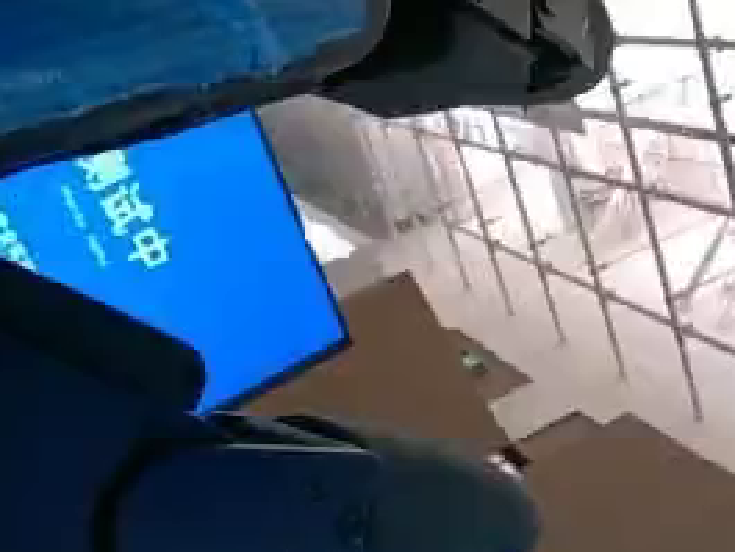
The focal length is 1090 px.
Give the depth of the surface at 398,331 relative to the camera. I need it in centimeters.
348.5
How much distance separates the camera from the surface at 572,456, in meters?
3.692
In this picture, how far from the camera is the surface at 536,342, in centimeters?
495.9
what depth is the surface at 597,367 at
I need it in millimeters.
4656
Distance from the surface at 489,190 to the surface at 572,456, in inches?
75.1
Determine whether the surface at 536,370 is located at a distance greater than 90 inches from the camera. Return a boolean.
true
